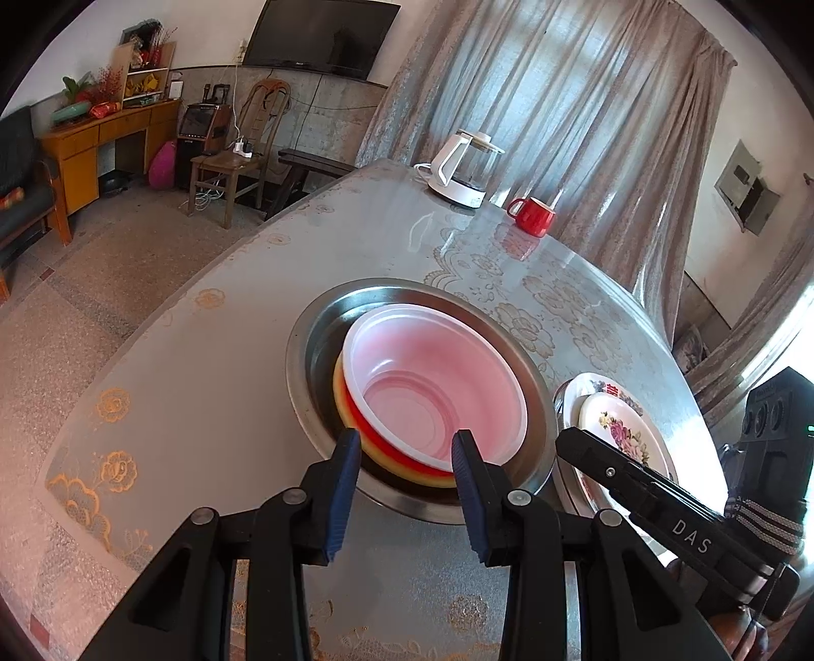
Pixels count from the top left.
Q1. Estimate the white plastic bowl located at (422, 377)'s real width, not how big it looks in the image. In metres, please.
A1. 0.112

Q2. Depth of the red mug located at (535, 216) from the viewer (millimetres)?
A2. 690

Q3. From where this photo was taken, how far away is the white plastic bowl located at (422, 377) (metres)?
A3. 0.207

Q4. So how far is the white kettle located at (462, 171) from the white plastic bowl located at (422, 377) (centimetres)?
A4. 57.0

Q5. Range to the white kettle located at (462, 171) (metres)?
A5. 0.584

